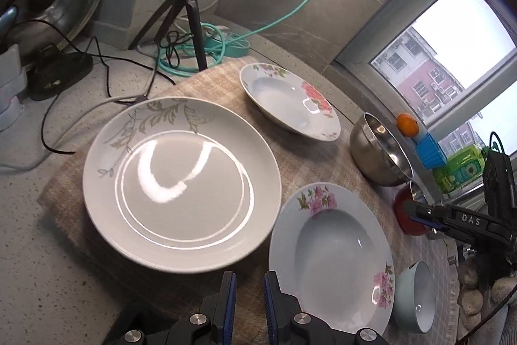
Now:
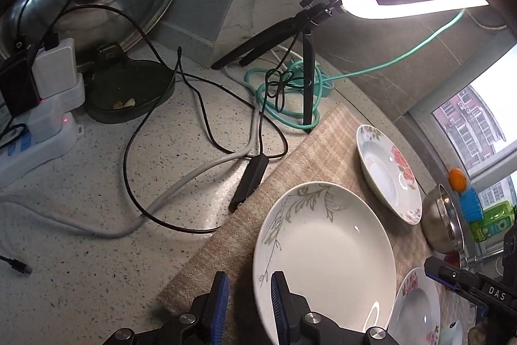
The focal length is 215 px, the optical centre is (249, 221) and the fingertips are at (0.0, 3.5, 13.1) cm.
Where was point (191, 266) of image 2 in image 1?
[58, 170]
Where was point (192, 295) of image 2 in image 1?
[56, 191]
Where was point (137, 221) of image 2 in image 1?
[43, 156]
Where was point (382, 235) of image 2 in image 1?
[261, 143]
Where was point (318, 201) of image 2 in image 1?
[178, 115]
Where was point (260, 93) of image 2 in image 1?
[158, 58]
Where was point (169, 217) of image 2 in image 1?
[64, 149]
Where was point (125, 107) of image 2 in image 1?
[52, 86]
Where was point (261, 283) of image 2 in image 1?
[102, 176]
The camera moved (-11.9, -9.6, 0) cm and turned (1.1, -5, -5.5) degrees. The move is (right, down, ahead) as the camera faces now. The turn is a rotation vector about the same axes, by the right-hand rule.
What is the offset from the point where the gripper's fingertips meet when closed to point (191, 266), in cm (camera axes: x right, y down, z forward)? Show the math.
Same point in image 1: (58, 170)
Lens distortion: too large to triangulate
Depth by eye ≈ 15.6 cm
Right of the camera ≈ -4.4 cm
Down from the camera ≈ 3.4 cm
From the fingertips = (right, down, depth) − fingertips = (-4.4, 3.4, 15.6) − (0.0, 3.5, 13.1) = (-4.4, -0.1, 2.5) cm
Between the fingers? no
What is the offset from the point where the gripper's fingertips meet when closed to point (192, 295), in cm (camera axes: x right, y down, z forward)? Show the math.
Same point in image 1: (56, 191)
Lens distortion: too large to triangulate
Depth by eye ≈ 15.1 cm
Right of the camera ≈ -4.3 cm
Down from the camera ≈ 5.5 cm
From the fingertips = (right, down, depth) − fingertips = (-4.3, 5.5, 15.1) − (0.0, 3.5, 13.1) = (-4.3, 2.0, 2.0) cm
Between the fingers? no
